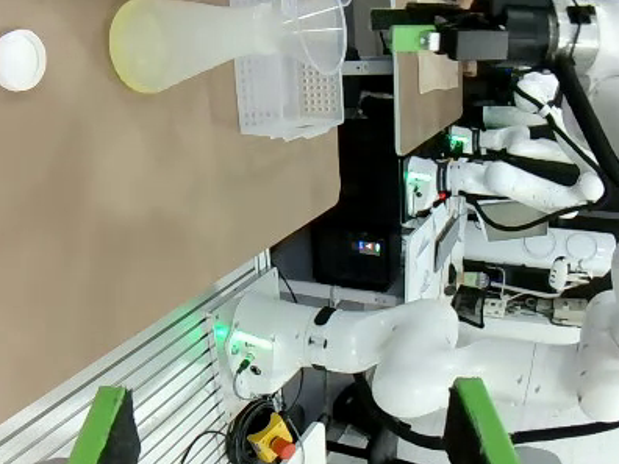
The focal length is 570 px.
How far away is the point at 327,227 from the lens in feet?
9.519

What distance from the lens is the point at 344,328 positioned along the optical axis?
94.7 cm

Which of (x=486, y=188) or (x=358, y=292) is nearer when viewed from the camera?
(x=486, y=188)

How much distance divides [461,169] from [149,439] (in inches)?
57.15

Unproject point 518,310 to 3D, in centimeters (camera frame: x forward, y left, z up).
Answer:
(493.7, -191.8, -71.0)

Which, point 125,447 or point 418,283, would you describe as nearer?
point 125,447

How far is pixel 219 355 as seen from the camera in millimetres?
985

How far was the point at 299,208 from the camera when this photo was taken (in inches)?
37.19

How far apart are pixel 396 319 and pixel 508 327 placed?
13.701 ft

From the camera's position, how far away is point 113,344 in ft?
1.855

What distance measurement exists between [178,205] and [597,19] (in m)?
0.507

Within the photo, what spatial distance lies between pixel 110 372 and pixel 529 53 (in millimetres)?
666

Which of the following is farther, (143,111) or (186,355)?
(186,355)

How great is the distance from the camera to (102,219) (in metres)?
0.543

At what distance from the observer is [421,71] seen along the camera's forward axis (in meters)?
2.040

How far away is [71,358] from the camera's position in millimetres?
512

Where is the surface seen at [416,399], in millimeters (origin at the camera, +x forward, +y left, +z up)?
(831, -165, -255)
